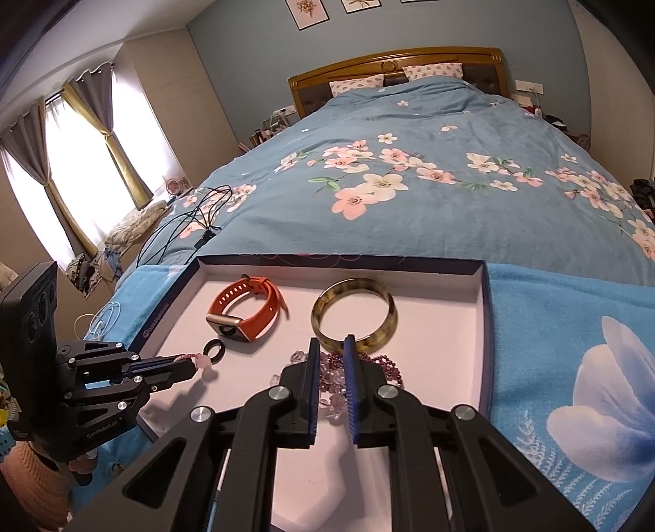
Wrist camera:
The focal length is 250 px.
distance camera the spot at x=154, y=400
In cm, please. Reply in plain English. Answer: Around 18.0 cm.
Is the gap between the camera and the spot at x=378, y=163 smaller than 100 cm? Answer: yep
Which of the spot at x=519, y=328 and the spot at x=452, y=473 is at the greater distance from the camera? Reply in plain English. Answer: Probably the spot at x=519, y=328.
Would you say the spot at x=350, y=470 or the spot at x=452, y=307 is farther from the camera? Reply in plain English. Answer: It would be the spot at x=452, y=307.
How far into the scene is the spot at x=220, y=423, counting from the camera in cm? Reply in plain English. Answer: Roughly 6.7 cm from the viewpoint.
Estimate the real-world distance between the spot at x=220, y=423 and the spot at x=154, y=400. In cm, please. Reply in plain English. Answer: My estimate is 18.6 cm.
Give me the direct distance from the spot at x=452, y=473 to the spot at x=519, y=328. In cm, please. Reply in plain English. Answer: The distance is about 12.2 cm.
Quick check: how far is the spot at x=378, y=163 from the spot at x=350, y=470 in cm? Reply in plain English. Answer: They're about 56.0 cm apart.
